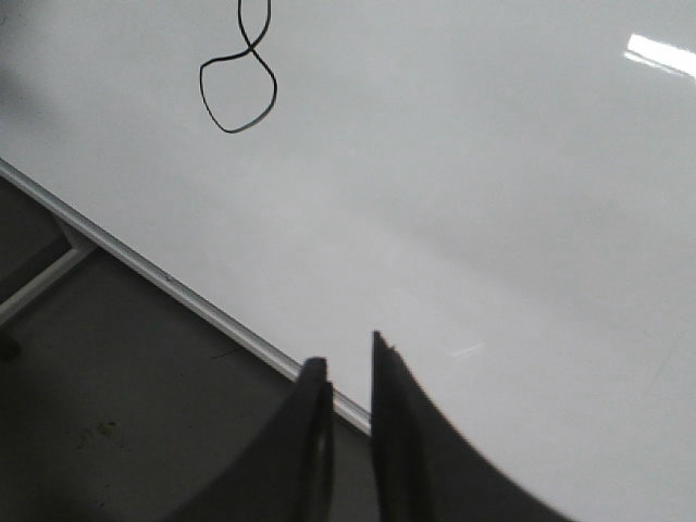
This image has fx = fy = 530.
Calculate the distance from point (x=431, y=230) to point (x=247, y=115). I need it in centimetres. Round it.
I'd say 17 cm.
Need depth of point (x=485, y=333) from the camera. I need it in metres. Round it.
The camera is 0.35 m from point (x=485, y=333).
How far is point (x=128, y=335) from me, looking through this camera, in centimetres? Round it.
It's about 121 cm away.
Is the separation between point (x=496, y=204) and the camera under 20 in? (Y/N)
Y.
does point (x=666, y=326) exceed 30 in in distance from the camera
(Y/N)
N.
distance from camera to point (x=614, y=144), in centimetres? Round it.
Its depth is about 29 cm.
